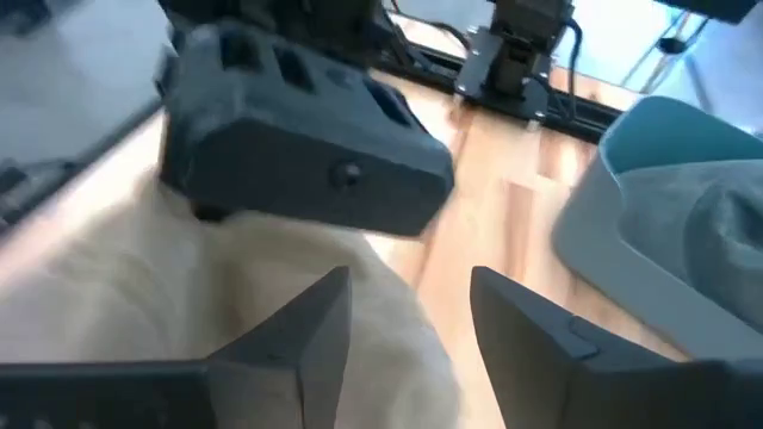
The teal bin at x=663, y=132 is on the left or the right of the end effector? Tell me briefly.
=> Right, no doubt.
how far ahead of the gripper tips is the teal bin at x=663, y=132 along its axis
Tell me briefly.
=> 11.8 inches ahead.
